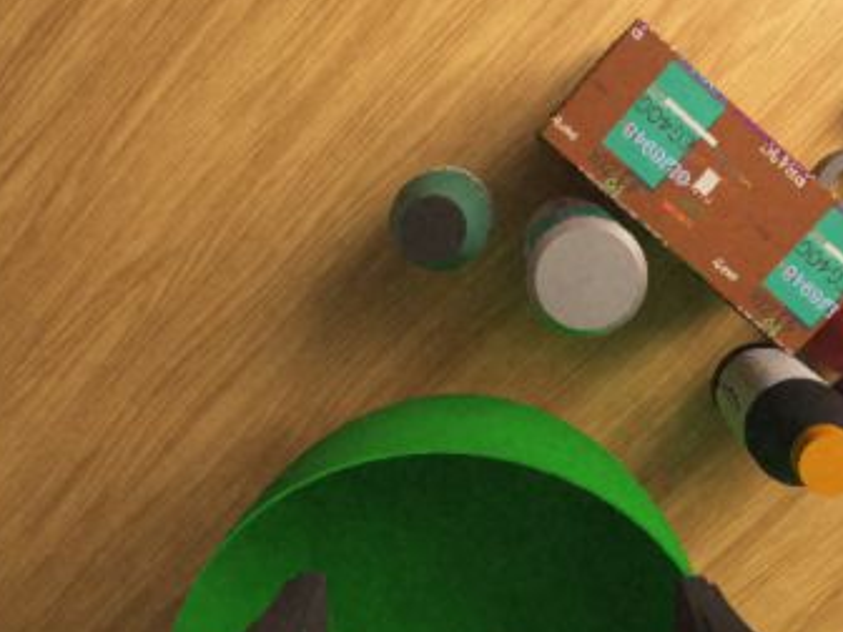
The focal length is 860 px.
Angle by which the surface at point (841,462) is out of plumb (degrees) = 90 degrees
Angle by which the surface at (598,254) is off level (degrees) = 0 degrees
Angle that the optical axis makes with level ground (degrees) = 77 degrees
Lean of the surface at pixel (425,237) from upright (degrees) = 90 degrees
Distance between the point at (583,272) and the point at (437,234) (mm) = 68 mm
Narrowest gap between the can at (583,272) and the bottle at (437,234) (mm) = 20 mm
